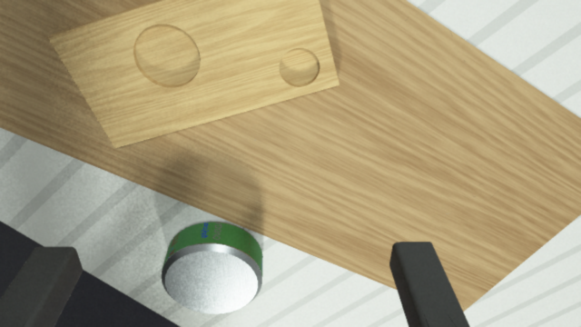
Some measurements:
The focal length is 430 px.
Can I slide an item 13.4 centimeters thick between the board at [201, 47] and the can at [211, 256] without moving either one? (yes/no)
no
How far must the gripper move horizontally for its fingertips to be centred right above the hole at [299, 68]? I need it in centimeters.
3.7 centimeters
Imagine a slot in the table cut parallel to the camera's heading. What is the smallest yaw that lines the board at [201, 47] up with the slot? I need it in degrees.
77 deg
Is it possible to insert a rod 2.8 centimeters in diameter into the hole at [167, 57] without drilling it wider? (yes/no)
yes
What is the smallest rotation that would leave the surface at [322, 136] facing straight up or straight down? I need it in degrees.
0 deg
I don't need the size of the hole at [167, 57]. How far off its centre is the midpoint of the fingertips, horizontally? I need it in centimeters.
6.2 centimeters
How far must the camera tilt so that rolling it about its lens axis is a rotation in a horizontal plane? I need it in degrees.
33 deg
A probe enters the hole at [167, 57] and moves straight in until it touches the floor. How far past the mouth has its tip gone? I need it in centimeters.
0.5 centimeters
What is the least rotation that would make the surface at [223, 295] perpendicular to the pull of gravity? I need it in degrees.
0 deg
